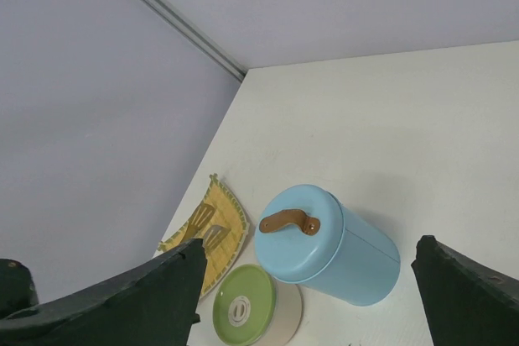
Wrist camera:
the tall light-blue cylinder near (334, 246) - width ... 9.3 cm
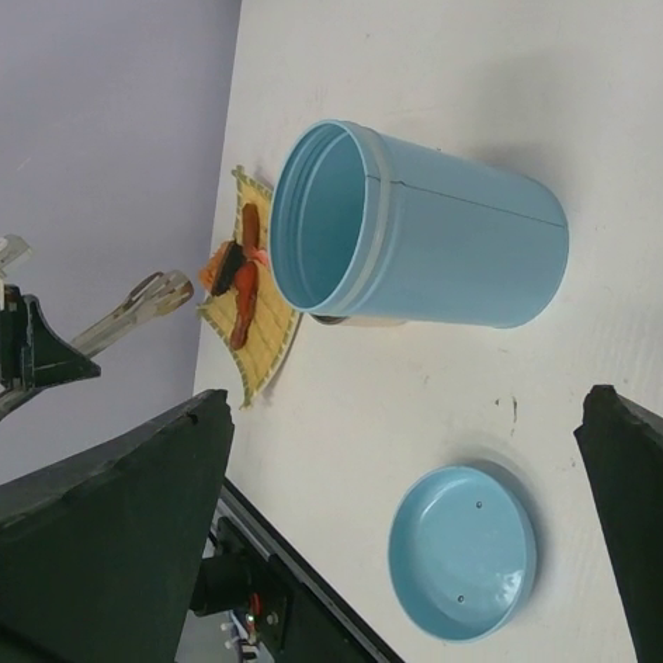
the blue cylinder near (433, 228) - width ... 9.8 cm
